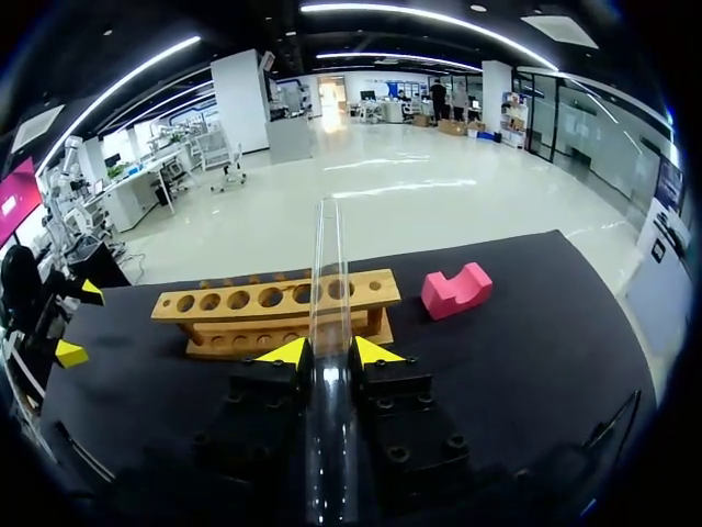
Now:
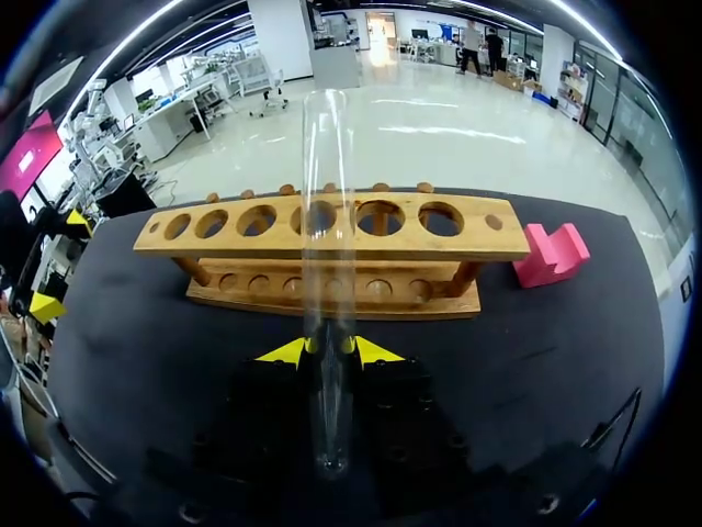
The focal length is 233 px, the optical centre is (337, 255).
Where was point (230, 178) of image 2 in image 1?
[195, 252]
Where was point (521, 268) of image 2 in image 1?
[430, 305]
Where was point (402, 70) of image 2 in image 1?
[352, 134]
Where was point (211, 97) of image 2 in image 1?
[175, 169]
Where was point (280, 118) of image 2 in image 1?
[239, 193]
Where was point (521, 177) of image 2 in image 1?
[471, 218]
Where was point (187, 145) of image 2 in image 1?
[152, 219]
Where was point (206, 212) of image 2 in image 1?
[205, 294]
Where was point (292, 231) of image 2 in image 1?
[259, 305]
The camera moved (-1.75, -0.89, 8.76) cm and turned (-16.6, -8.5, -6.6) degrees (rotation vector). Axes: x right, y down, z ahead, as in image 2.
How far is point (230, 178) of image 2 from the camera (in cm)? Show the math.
Same point in image 1: (195, 252)
Lens distortion: too large to triangulate
Depth by eye ~ 171.7 cm
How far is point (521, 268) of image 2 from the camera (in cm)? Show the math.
Same point in image 1: (430, 305)
Lens distortion: too large to triangulate
Depth by eye ~ 15.2 cm
